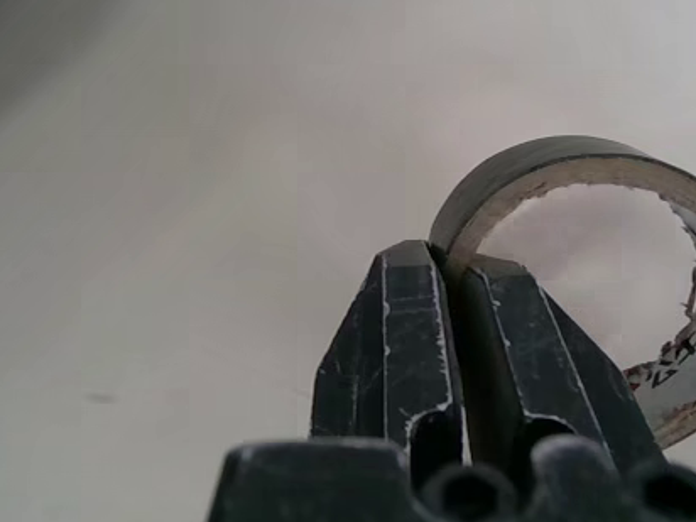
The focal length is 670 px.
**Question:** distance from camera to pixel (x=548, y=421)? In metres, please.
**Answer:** Estimated at 0.062 m.

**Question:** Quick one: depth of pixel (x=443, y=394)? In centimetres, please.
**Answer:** 6.4 cm.

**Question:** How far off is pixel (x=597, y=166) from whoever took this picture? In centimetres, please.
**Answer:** It's 10.4 cm away.

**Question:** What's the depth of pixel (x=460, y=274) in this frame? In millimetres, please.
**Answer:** 99 mm from the camera.

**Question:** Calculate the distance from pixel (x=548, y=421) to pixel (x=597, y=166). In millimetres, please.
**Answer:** Just about 56 mm.

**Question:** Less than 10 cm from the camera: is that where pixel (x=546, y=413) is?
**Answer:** Yep

